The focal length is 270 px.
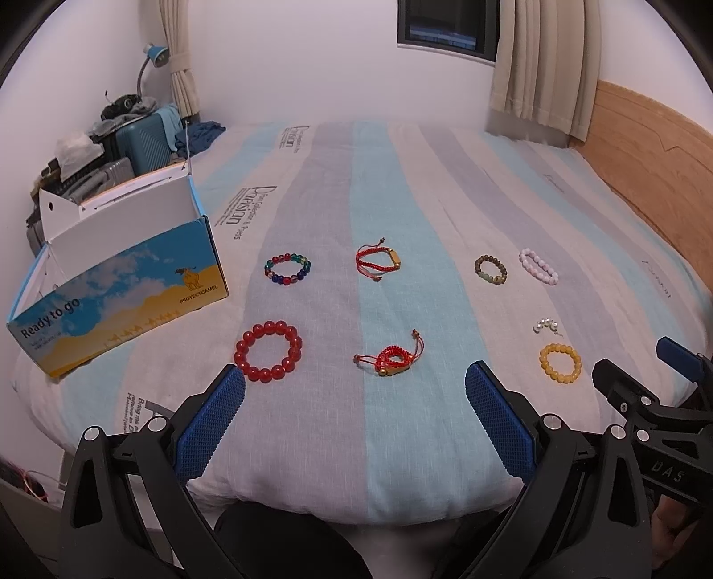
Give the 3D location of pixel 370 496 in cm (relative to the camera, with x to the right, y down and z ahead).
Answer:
(1.5, 17.7, 19.0)

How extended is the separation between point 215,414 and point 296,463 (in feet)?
0.552

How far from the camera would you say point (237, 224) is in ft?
1.587

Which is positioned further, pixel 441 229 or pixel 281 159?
pixel 281 159

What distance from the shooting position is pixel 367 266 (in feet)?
1.258

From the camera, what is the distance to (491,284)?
14.35 inches

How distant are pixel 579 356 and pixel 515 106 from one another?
1.226 m

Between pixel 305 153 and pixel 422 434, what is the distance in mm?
892

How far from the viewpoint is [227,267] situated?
38.4 cm

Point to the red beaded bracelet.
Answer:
(268,356)

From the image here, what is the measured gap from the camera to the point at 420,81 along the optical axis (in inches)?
38.12

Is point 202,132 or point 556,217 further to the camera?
point 202,132

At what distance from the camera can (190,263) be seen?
282 mm

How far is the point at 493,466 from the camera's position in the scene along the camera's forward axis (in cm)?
19.7

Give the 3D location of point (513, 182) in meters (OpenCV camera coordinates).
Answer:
(0.513, -0.353, 0.722)

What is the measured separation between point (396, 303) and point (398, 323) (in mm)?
33

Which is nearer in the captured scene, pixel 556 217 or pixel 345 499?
pixel 345 499

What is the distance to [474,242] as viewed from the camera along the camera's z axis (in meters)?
0.448

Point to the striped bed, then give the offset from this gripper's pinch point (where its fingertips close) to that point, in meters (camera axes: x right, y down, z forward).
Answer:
(401, 178), offset (0.126, -0.335, 0.542)
